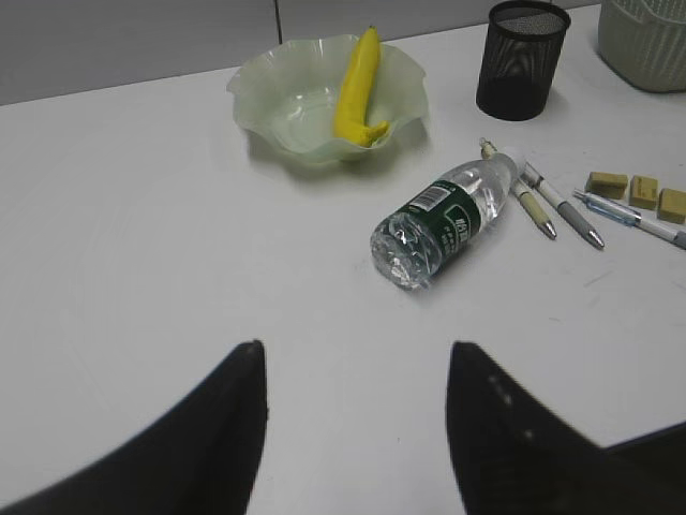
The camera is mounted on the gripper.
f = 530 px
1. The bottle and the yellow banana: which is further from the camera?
The yellow banana.
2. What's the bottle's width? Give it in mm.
Around 56 mm.
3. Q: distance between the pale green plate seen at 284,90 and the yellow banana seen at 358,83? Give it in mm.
Around 98 mm.
